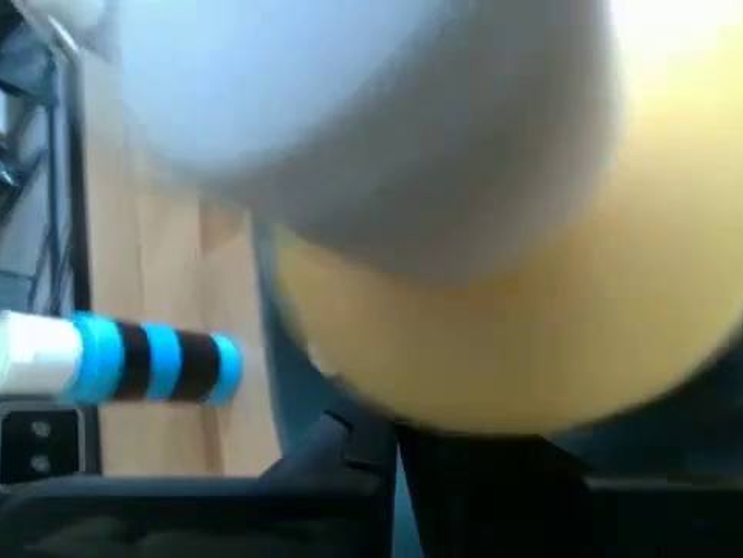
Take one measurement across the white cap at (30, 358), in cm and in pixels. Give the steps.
Real size ≈ 2.7 cm
Opposite edges: (30, 315), (30, 394)
Size in pixels = 394 − 315 = 79 px
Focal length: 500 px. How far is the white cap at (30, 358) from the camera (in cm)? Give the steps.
Depth = focal length × real size / size in pixels = 500 × 2.7 / 79 = 17.1 cm
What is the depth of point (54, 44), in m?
0.415
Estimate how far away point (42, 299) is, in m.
2.029
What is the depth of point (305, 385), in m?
0.123
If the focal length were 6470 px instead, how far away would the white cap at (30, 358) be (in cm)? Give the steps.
Depth = focal length × real size / size in pixels = 6470 × 2.7 / 79 = 221.1 cm
